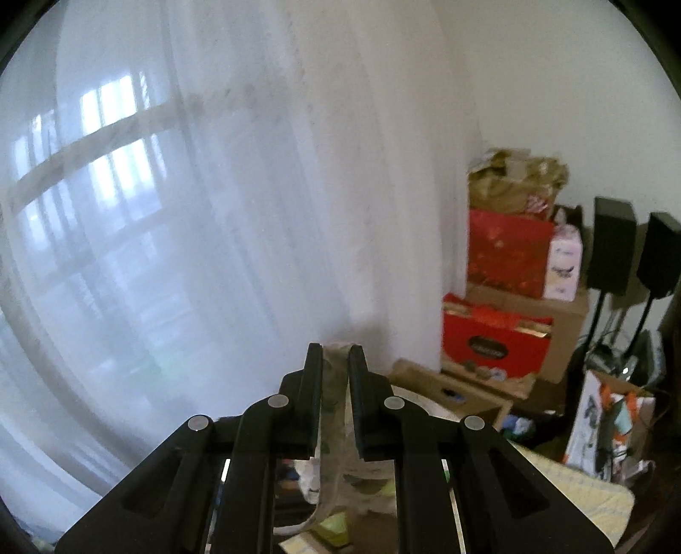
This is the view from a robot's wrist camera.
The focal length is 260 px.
Roughly how far is pixel (153, 151) from pixel (486, 111) in the actual scene (millimeters)? Tell me briefly.
Roughly 918 millimetres.
I want to know how far the white sheer curtain located at (192, 213) is from the camera. I need it in millimeters. Tell me briefly.
It's roughly 311 millimetres from the lens.
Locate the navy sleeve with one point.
The camera can't see the navy sleeve from here.
distance camera pixel (263, 311)
I need it in millimeters. Tell me briefly.
About 424 millimetres.
